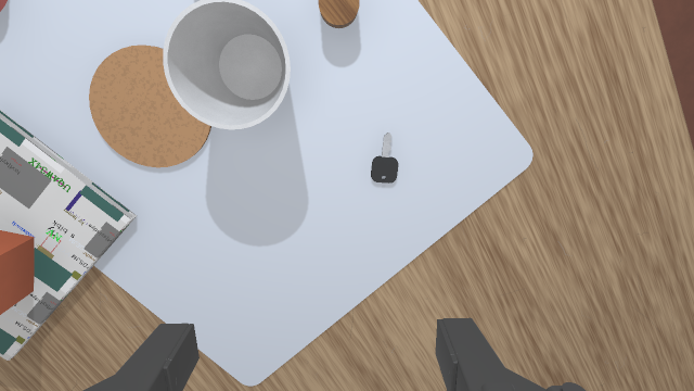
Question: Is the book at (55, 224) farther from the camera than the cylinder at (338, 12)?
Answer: yes

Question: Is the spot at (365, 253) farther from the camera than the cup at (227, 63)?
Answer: yes

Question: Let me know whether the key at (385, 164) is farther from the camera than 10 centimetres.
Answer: yes

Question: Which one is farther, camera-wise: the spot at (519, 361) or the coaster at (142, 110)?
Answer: spot at (519, 361)

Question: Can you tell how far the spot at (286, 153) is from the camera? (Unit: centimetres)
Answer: 34.9

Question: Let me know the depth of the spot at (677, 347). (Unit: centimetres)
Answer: 42.4

